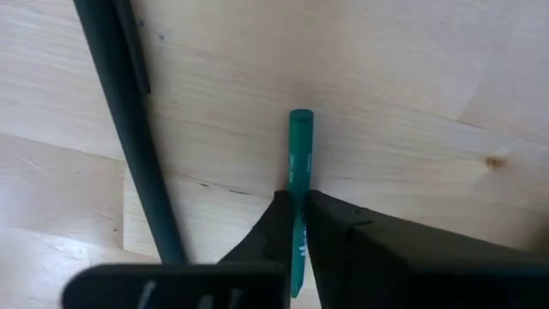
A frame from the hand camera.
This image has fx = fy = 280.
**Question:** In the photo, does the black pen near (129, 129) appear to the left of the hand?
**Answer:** Yes

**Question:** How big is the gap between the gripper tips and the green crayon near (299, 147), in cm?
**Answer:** 2.7 cm

